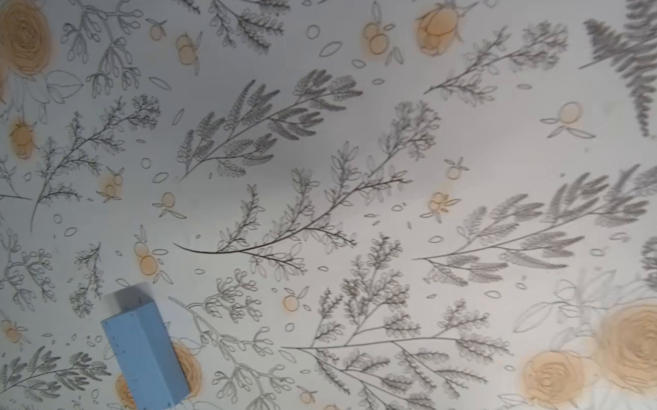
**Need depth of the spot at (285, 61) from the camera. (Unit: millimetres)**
176 mm

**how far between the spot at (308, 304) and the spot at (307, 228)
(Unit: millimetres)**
40 mm

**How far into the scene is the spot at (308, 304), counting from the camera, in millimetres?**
187 mm

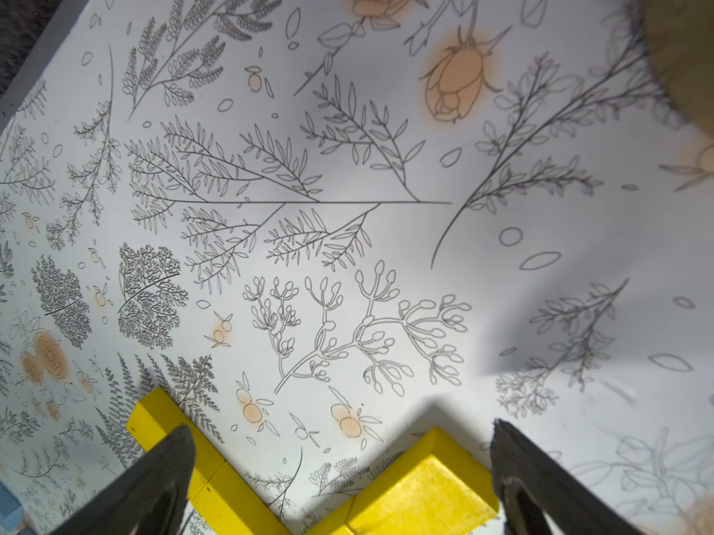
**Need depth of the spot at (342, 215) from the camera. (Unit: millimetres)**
120 mm

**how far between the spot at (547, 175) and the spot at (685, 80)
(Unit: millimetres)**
34 mm

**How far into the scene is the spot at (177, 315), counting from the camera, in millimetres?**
166 mm

